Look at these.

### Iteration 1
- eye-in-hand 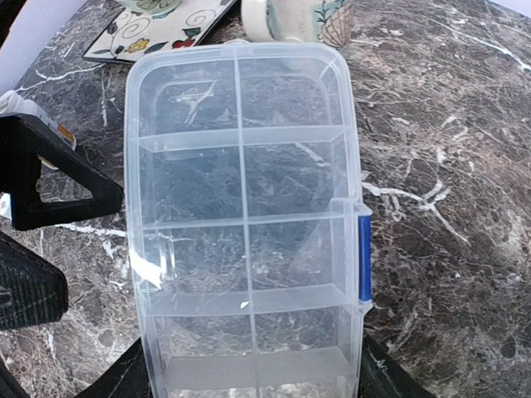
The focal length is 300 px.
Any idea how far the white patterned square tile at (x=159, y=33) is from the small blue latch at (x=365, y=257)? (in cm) 39.0 cm

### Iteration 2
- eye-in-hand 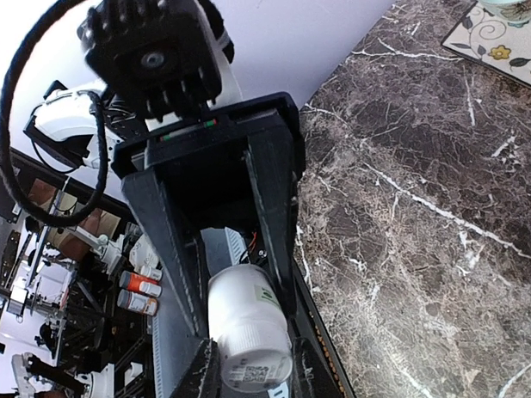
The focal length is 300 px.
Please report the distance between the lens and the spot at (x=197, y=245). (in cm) 15.2 cm
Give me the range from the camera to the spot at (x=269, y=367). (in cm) 8.5 cm
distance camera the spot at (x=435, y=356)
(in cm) 23.6 cm
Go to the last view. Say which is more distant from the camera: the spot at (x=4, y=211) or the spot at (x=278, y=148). the spot at (x=4, y=211)
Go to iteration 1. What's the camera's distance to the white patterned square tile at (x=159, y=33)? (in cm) 33.7 cm
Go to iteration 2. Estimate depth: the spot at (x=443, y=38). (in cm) 36.6 cm
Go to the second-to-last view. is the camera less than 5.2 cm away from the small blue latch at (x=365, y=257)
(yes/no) no
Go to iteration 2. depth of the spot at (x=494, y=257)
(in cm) 23.4 cm
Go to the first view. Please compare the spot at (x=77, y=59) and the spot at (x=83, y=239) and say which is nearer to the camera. the spot at (x=83, y=239)
